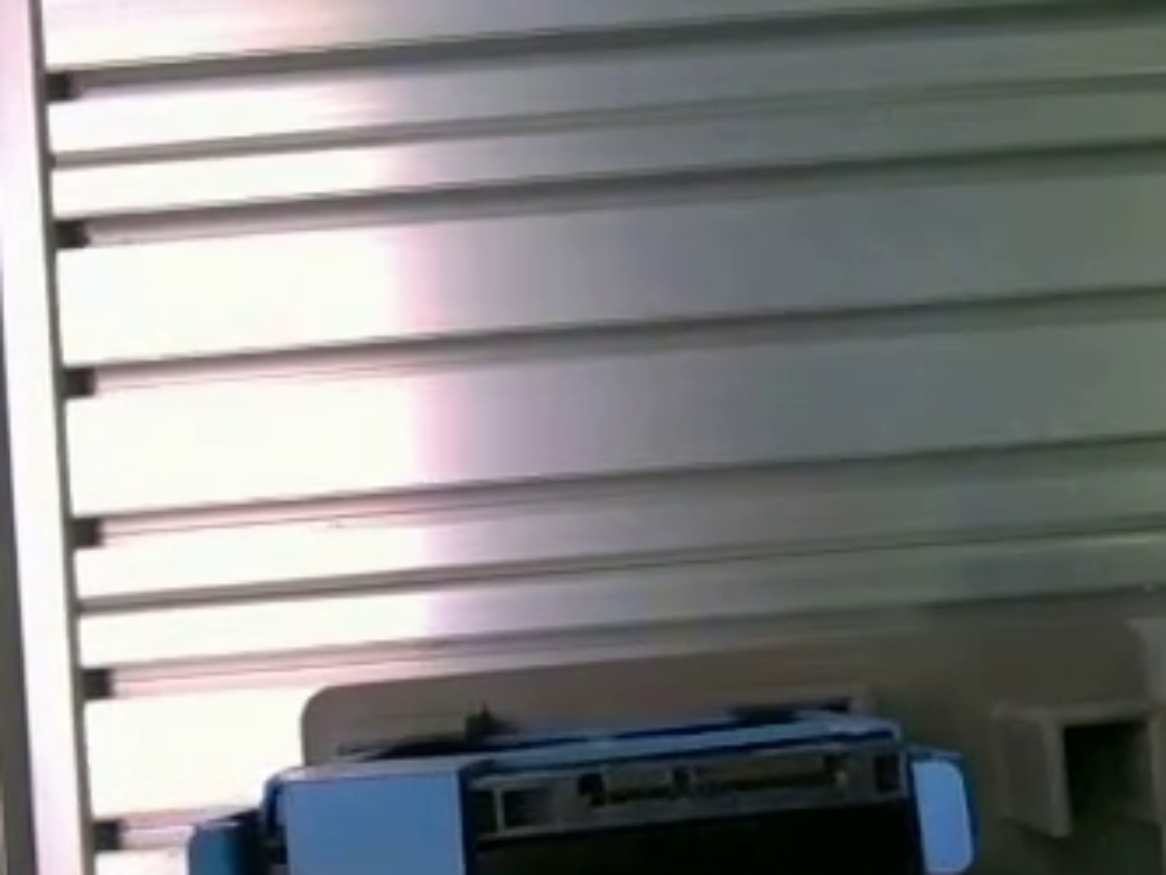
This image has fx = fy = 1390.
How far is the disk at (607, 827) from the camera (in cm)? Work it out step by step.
True size ≈ 11.2 cm
Opposite edges: (186, 859), (968, 800)
Size in pixels = √((968 − 186)² + (859 − 800)²) = 784 px
Distance from the camera = focal length × true size ÷ size in pixels = 1390 × 11.2 ÷ 784 = 19.9 cm
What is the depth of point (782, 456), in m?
0.36
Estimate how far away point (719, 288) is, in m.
0.36
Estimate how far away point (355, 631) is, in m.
0.36
